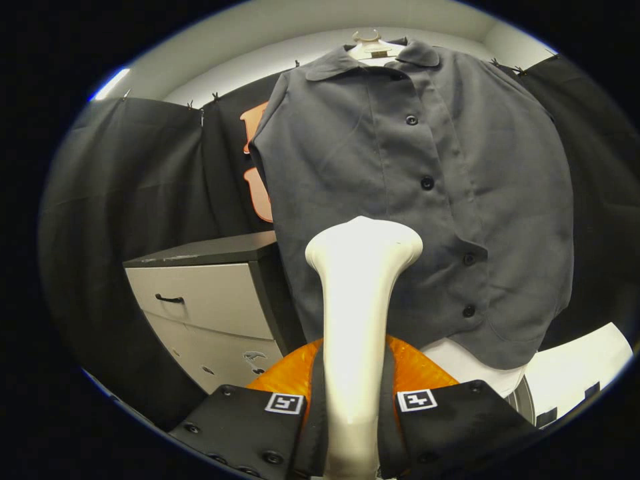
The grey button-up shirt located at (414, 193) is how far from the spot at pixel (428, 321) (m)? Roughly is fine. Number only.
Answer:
0.18
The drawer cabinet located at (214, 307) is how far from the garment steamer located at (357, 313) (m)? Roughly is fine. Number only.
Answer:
0.33
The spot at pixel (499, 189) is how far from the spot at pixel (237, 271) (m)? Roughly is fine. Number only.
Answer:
0.38
